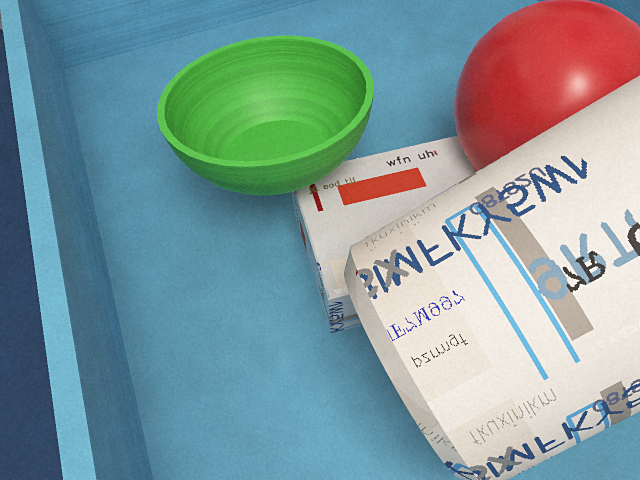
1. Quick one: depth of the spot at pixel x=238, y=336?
0.265 m
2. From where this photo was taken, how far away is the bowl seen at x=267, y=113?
0.298 m
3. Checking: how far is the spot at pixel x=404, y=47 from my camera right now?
0.370 m
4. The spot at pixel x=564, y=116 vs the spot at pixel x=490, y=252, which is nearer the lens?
the spot at pixel x=490, y=252
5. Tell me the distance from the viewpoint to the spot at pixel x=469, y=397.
0.161 m
